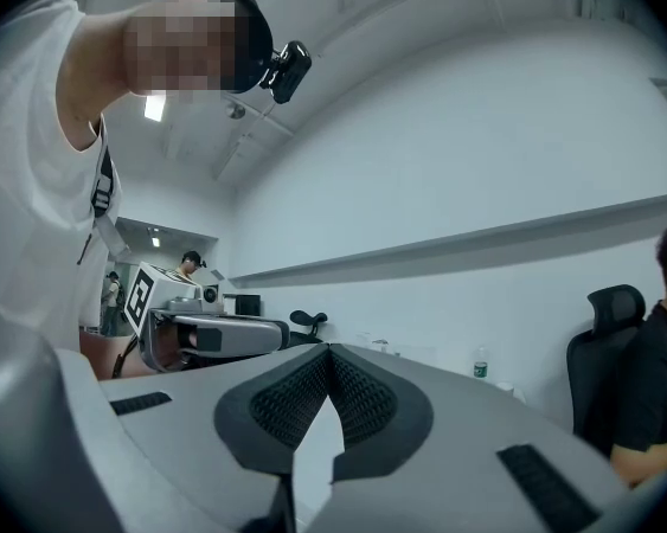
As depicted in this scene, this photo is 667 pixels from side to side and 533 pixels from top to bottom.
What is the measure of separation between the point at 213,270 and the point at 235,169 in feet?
5.483

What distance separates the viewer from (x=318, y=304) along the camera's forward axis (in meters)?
1.450

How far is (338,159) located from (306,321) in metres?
1.268

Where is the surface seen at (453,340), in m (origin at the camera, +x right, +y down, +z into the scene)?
(0.614, 0.383, 0.789)

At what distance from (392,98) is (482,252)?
3.944ft

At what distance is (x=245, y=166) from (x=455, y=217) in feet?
9.239

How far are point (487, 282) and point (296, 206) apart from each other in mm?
1490

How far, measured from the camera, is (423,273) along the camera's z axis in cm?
93.6

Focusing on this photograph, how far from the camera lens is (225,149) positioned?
83.92 inches

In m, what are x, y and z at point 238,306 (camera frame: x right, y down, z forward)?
(-0.833, 0.354, 1.450)

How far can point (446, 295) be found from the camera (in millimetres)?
844

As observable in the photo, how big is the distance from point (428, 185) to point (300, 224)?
40.11 inches

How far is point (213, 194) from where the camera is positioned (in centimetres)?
255.8

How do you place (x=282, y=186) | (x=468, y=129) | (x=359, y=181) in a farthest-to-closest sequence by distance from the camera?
1. (x=282, y=186)
2. (x=359, y=181)
3. (x=468, y=129)

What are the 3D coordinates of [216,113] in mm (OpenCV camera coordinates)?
(-1390, -1819, 1472)

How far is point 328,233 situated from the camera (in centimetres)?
124.1

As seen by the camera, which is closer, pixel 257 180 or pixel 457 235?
pixel 457 235

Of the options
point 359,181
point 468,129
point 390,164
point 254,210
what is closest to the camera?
point 468,129

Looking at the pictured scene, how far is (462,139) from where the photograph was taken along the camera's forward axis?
0.677 metres

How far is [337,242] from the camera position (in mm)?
1182

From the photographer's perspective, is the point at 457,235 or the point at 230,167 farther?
the point at 230,167

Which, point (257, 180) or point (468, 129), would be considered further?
point (257, 180)

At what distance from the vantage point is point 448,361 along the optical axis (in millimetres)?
784
